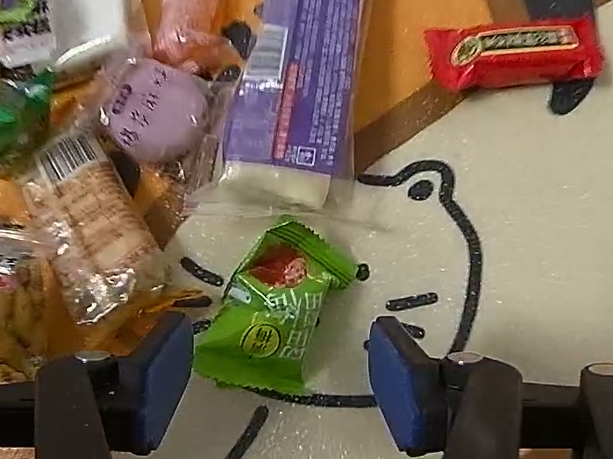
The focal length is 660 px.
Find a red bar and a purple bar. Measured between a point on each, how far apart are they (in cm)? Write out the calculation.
Red bar: at (513, 51), depth ≈ 23.8 cm
Purple bar: at (302, 67), depth ≈ 24.1 cm
Gap across the image ≈ 8.2 cm
Depth gap = 24.1 − 23.8 = 0.3 cm
Straight-line distance = √(gap across the image² + depth gap²) = √(8.2² + 0.3²) = 8.2 cm
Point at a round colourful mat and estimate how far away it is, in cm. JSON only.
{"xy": [566, 224], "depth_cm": 22.7}
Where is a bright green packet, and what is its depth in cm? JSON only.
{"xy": [276, 312], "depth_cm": 20.8}
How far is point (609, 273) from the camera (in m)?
0.217
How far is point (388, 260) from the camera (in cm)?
23.7
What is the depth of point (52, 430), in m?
0.074
